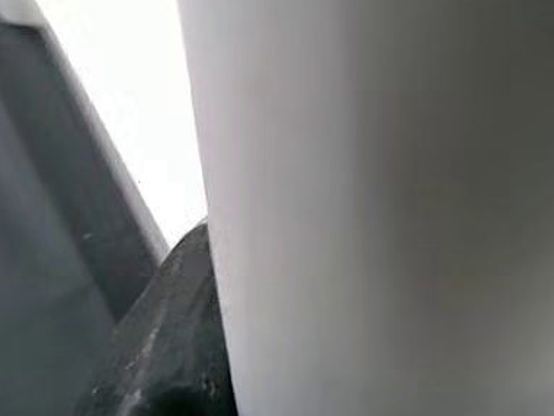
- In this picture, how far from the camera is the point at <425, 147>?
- approx. 0.046 m
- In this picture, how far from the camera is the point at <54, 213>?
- approx. 0.228 m
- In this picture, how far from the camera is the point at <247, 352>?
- approx. 0.060 m
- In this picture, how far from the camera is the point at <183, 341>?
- approx. 0.064 m
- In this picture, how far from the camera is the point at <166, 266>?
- approx. 0.076 m
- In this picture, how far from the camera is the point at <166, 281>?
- approx. 0.072 m
